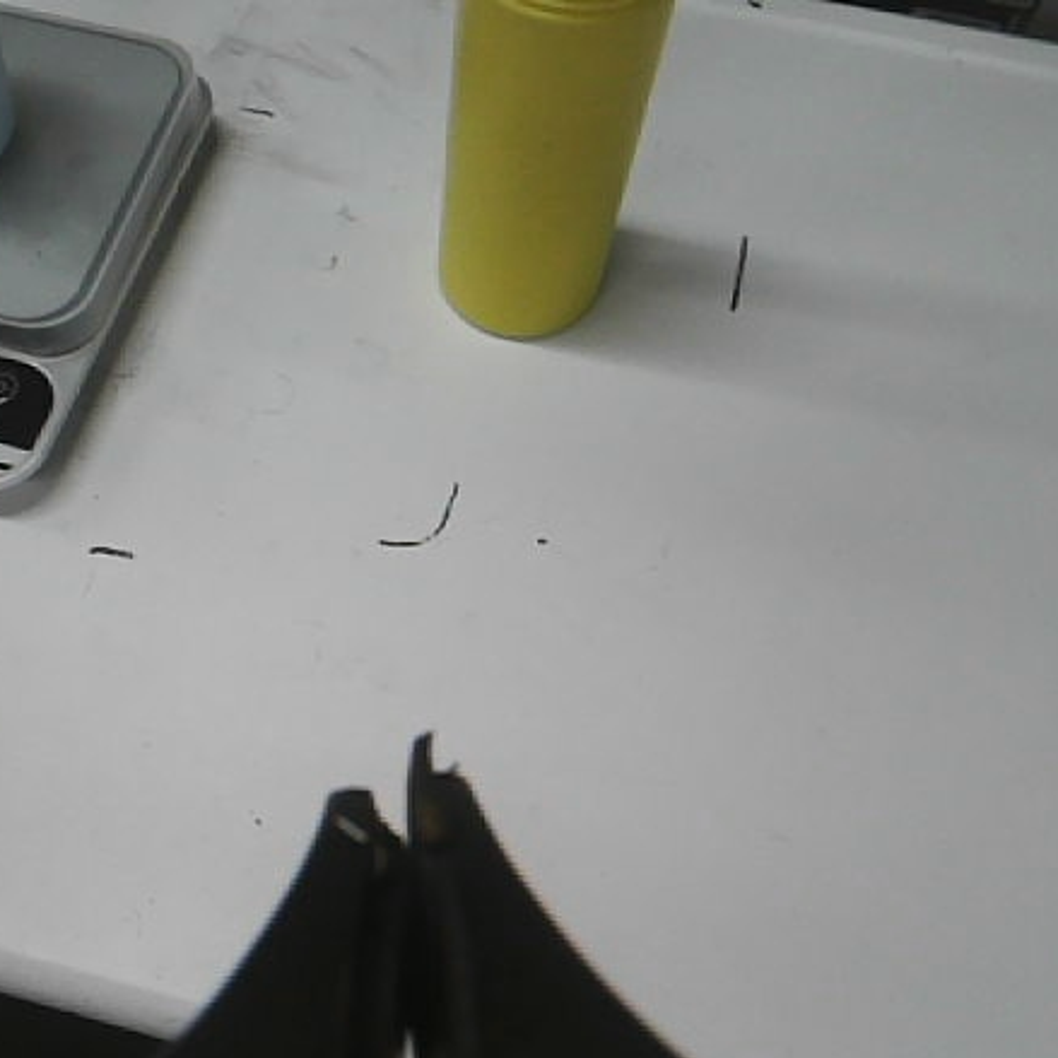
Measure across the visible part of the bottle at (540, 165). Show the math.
True span ≈ 6.1 cm
Edge pixels: (447, 158), (630, 172)
Span in the image = √((630 - 447)² + (172 - 158)²) = 184 px
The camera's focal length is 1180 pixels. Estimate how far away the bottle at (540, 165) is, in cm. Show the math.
Distance from the camera = focal length × true span / span in the image = 1180 × 6.1 / 184 = 39.1 cm
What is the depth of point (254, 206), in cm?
47.7
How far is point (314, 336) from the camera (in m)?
0.448
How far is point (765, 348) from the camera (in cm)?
44.9
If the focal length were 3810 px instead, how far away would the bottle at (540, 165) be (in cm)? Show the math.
Distance from the camera = focal length × true span / span in the image = 3810 × 6.1 / 184 = 126.3 cm
